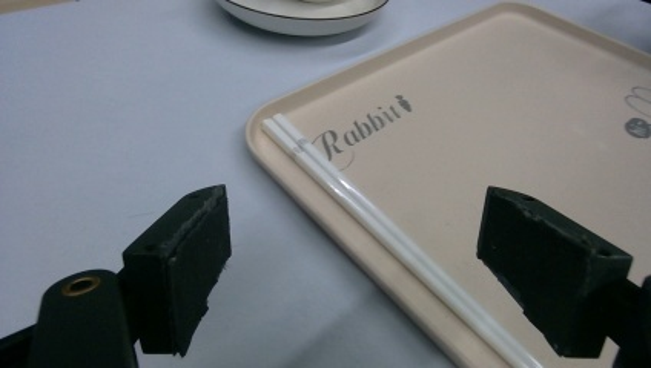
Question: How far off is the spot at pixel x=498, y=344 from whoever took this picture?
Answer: around 146 mm

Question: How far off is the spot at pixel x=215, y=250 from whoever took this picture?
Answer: around 84 mm

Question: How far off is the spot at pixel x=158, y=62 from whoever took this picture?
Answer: around 265 mm

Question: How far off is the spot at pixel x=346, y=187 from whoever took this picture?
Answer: around 198 mm

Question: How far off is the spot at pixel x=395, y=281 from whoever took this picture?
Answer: around 163 mm

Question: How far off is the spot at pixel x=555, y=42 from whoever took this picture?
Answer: around 349 mm

